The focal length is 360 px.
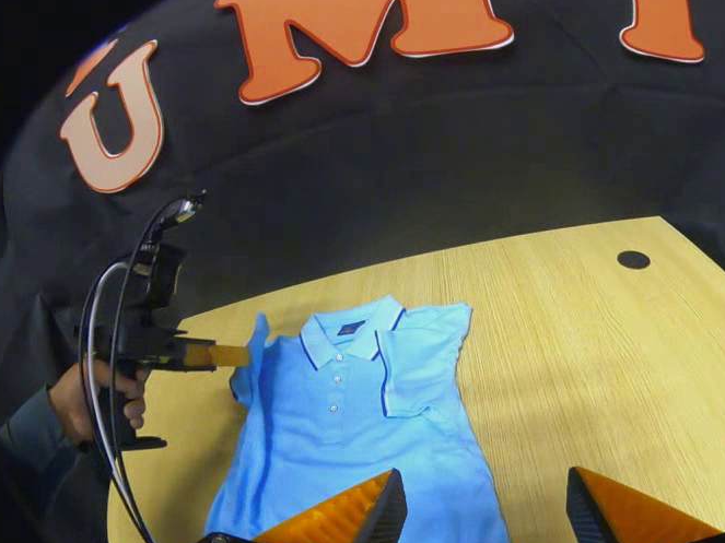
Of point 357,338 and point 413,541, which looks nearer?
point 413,541

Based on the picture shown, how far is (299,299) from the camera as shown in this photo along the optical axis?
2.152 feet

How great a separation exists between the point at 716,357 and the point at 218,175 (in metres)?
0.733

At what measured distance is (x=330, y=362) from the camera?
456 mm

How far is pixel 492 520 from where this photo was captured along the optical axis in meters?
0.197

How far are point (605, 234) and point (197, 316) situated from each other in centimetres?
89.2

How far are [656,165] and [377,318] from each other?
0.542 m

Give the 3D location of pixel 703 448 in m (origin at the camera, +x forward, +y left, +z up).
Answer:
(0.151, -0.279, -0.166)

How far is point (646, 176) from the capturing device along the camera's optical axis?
1.419 ft

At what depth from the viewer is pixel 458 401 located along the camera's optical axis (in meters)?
0.316

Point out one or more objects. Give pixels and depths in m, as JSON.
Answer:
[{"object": "light blue polo shirt", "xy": [366, 439], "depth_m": 0.323}, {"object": "wooden worktop", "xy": [650, 396], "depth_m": 0.227}]

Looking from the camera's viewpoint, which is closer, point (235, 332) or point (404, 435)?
point (404, 435)

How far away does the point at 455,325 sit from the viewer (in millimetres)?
428

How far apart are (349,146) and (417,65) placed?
0.161m

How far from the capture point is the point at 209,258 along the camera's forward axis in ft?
2.156

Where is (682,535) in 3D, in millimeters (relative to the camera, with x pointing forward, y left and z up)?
(36, -80, -82)

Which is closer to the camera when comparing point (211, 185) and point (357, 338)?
point (357, 338)

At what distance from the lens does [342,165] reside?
1.659ft
